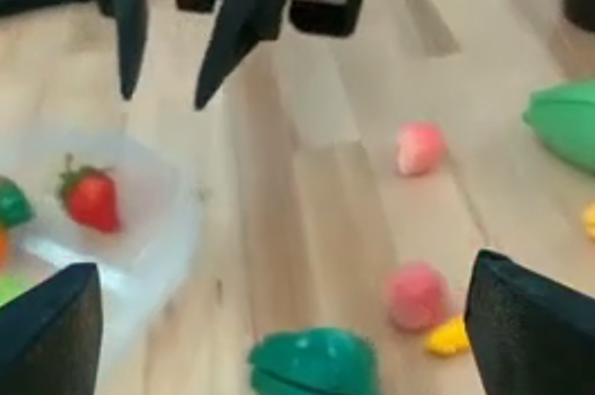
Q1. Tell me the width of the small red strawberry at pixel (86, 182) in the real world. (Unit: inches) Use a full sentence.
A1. The small red strawberry at pixel (86, 182) is approximately 1.3 inches in width.

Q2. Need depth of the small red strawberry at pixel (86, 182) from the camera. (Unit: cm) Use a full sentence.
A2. The camera is separated from the small red strawberry at pixel (86, 182) by 41.5 centimeters.

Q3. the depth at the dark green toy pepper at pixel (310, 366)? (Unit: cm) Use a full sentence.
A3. The dark green toy pepper at pixel (310, 366) has a depth from the camera of 28.2 centimeters.

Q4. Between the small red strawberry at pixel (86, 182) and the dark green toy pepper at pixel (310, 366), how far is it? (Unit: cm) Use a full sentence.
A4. The actual distance between the dark green toy pepper at pixel (310, 366) and the small red strawberry at pixel (86, 182) is close to 18.5 centimeters.

